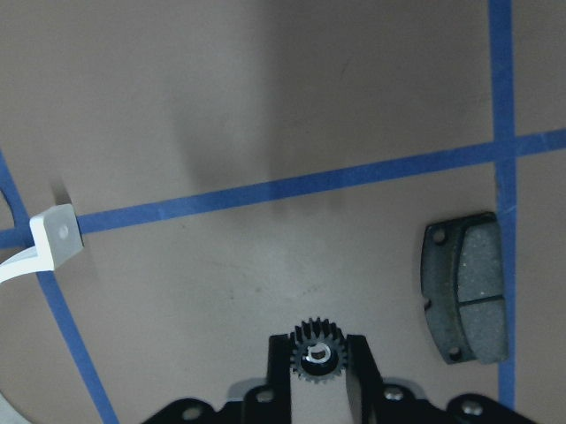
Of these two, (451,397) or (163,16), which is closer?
(163,16)

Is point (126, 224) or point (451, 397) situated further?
point (451, 397)

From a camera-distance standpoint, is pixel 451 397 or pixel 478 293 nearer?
pixel 478 293

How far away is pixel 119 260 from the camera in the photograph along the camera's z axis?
216mm

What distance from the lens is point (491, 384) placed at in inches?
9.73

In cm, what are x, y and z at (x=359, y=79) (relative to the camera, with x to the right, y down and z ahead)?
(3.3, -6.1, 18.5)

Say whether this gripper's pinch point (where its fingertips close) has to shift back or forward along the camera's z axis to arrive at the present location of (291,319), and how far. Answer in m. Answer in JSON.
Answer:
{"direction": "forward", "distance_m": 0.069}

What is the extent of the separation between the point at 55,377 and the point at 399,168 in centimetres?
23.0

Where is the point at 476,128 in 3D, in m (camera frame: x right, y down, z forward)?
(0.090, -0.040, 0.193)

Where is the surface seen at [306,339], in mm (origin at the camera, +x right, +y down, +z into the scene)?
(8, 46, 149)

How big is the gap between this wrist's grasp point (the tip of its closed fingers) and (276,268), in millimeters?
67

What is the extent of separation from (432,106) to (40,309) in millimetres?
231

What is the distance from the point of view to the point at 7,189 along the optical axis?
202 mm

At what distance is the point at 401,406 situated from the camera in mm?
108

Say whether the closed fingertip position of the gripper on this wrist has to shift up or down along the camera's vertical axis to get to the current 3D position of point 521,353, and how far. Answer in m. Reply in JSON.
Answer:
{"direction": "down", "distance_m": 0.025}

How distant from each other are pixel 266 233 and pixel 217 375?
96 millimetres

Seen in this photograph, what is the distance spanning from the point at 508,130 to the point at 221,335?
183 mm

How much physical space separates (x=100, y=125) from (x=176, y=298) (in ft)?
0.318

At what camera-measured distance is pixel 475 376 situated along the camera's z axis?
0.804 feet

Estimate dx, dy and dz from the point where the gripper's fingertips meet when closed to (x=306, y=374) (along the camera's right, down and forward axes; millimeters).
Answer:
(-6, -8, -33)

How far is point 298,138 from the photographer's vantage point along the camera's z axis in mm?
194

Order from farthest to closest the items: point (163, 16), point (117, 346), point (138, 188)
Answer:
point (117, 346) → point (138, 188) → point (163, 16)

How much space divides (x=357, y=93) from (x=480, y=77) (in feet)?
0.183

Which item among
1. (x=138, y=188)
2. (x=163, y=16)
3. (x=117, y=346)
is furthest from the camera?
(x=117, y=346)

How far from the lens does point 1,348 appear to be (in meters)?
0.235

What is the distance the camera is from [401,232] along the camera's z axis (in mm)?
211

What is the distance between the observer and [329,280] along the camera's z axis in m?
0.221
